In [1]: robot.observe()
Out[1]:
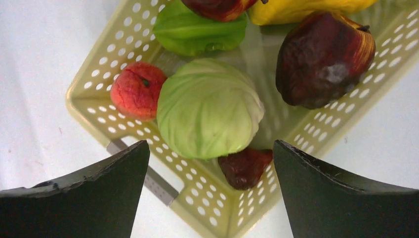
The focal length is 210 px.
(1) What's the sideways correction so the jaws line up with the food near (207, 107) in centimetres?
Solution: Roughly 0.3 cm left.
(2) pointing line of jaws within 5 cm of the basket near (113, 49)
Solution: No
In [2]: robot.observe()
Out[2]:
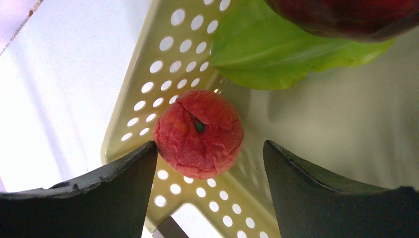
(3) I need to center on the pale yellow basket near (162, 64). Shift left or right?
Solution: left
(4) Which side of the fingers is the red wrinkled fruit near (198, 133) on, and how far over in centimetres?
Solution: Should be 0.7 cm left.
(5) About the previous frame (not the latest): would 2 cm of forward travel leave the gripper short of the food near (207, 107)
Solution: Yes
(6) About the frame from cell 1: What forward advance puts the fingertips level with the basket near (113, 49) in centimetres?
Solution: The basket near (113, 49): 10.1 cm.
